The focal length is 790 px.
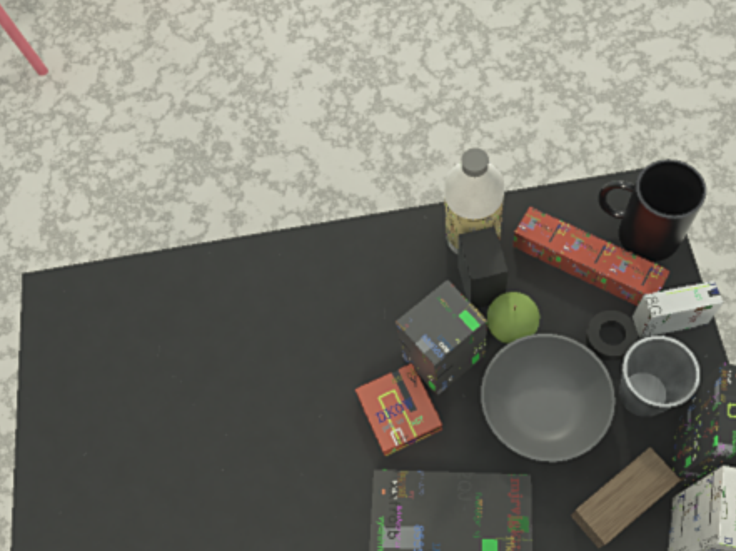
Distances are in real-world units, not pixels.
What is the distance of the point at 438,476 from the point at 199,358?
33.8 centimetres

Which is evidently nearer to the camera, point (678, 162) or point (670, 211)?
point (678, 162)

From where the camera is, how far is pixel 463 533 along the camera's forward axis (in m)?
0.867

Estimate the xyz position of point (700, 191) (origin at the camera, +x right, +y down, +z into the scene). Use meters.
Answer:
(0.386, -0.097, 0.914)

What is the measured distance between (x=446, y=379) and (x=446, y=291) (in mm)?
116

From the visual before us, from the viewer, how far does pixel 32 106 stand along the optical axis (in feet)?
6.534

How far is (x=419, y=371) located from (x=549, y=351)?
0.157 m

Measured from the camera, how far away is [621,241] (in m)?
1.003

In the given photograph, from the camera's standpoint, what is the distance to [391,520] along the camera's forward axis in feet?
2.892

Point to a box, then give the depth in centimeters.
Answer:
(481, 266), 91.5 centimeters

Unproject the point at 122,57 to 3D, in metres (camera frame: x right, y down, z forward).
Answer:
(-0.614, -0.544, 2.025)

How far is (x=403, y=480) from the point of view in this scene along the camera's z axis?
899mm

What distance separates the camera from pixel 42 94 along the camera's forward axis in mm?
2004

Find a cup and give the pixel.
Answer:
(658,376)

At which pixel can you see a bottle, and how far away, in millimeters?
[473, 196], 897 millimeters

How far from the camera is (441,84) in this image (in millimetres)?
1885

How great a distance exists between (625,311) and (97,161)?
1371 mm

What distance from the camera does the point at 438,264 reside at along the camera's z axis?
3.359ft
